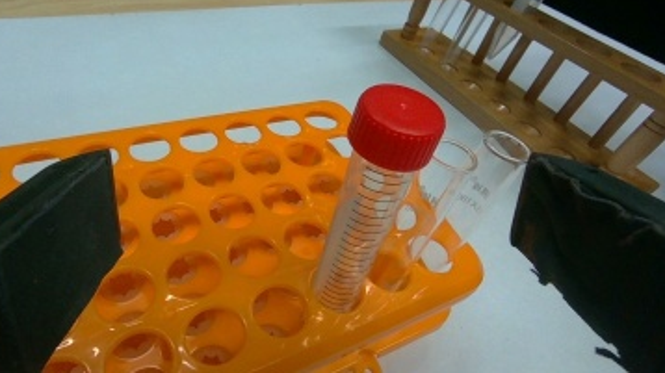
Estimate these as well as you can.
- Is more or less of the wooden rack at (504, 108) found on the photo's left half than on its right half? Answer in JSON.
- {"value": "less"}
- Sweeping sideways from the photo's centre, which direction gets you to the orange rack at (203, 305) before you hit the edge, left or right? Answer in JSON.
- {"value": "left"}
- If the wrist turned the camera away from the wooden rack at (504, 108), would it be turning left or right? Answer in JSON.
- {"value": "left"}
